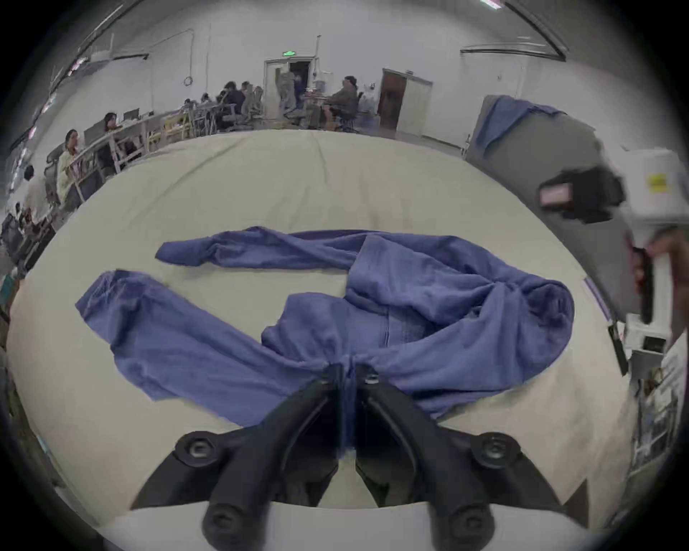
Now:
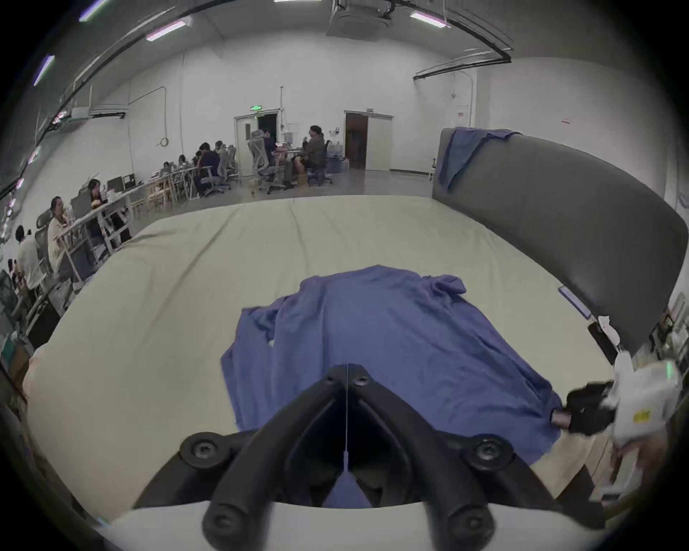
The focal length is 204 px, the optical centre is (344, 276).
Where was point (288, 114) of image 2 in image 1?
[322, 64]
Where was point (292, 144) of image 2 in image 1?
[323, 92]
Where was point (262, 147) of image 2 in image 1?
[291, 90]
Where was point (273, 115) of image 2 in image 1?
[307, 63]
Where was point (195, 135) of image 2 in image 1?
[221, 77]
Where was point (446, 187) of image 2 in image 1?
[483, 150]
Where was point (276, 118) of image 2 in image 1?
[309, 66]
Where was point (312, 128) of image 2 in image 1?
[347, 78]
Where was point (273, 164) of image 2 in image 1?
[301, 108]
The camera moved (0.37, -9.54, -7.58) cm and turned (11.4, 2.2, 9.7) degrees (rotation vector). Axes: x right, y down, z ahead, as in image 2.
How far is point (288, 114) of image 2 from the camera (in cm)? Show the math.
Match in image 1: (322, 64)
Lens distortion: too large to triangulate
Depth ≈ 491.8 cm
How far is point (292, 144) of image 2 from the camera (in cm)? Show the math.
Match in image 1: (323, 92)
Lens distortion: too large to triangulate
Depth ≈ 550.6 cm
